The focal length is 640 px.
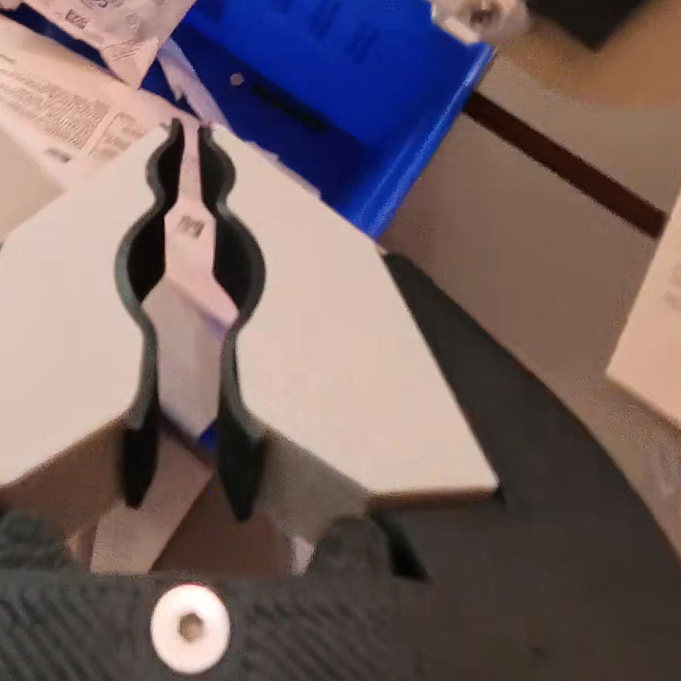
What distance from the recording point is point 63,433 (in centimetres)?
6.8

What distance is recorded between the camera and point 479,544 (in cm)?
7.0

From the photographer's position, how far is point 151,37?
0.978 ft

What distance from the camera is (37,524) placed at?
61 mm

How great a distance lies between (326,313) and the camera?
0.09 metres

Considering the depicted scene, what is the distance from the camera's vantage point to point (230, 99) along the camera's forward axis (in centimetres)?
34.2

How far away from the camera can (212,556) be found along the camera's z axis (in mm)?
296
